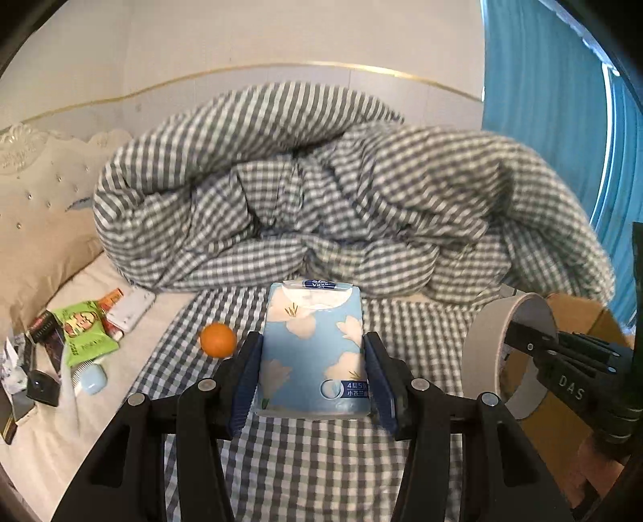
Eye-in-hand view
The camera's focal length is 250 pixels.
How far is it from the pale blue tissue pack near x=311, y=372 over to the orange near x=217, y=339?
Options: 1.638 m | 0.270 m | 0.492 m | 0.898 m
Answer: 0.270 m
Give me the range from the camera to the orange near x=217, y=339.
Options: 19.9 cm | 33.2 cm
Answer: 33.2 cm
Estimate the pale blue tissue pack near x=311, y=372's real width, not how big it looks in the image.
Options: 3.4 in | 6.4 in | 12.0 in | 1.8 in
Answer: 1.8 in
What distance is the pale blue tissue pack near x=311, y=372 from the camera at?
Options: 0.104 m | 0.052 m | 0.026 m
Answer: 0.104 m
